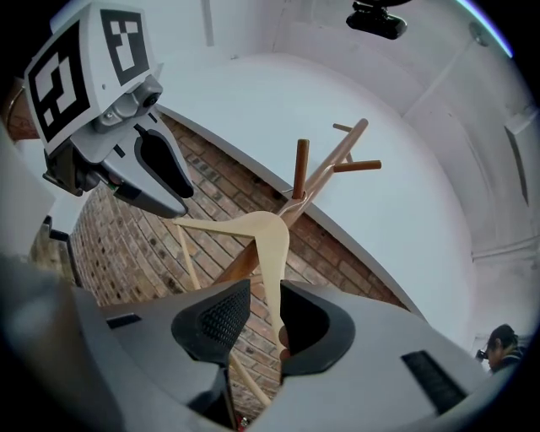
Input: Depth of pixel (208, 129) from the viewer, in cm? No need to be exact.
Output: The depth is 46 cm.
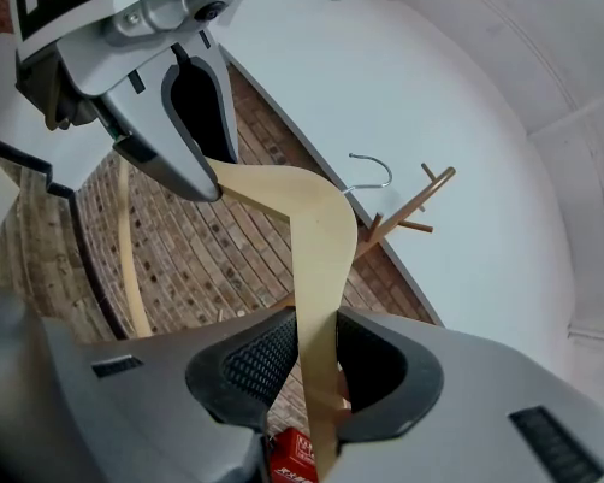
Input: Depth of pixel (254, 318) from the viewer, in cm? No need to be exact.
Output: The depth is 10 cm.
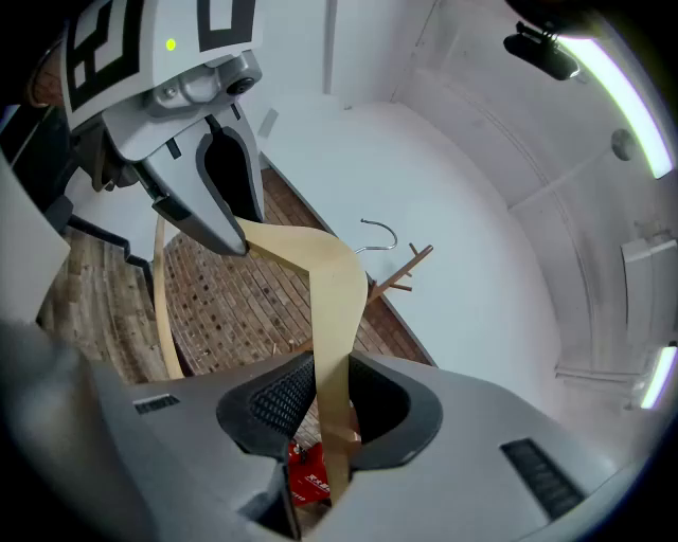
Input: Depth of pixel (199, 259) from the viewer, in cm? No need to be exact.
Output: The depth is 92 cm.
